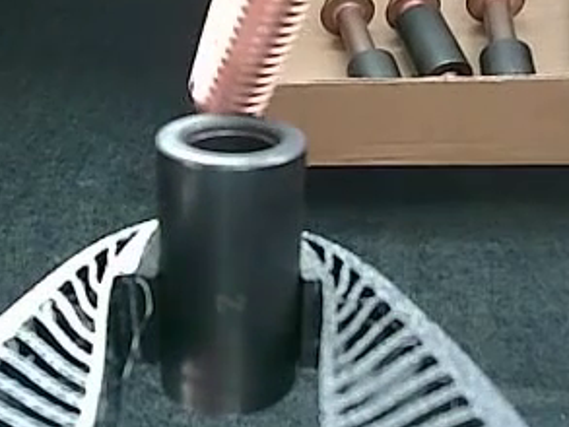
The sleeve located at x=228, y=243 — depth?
Approximately 11.4 centimetres.
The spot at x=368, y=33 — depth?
Approximately 32.1 centimetres.
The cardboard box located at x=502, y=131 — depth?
Approximately 27.1 centimetres.
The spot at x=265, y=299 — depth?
Approximately 11.9 centimetres.
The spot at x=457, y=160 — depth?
Approximately 28.4 centimetres.
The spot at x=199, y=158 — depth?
Approximately 11.1 centimetres.
